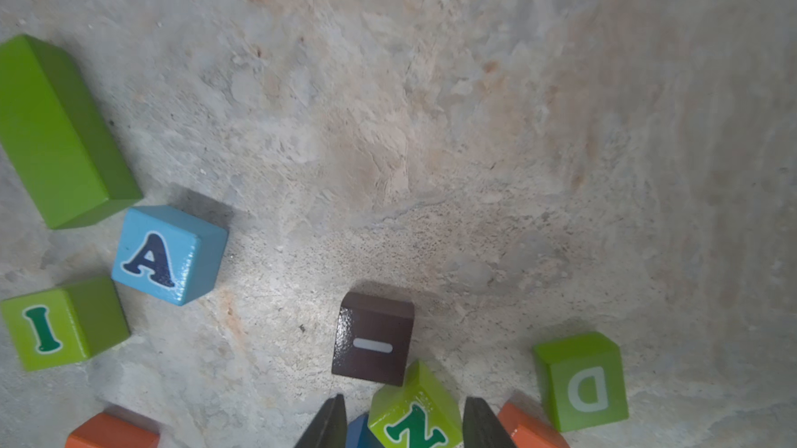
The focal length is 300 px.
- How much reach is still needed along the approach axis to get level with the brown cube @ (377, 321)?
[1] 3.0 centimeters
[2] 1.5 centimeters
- 1
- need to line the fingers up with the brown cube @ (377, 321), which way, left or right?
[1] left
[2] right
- 1
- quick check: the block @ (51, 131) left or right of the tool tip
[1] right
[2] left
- 2
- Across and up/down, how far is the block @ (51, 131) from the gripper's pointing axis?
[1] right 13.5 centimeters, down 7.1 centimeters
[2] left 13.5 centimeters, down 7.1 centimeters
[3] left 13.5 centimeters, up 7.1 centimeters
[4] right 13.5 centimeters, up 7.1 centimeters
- 3
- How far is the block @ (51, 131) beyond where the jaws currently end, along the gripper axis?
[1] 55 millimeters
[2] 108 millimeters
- 1
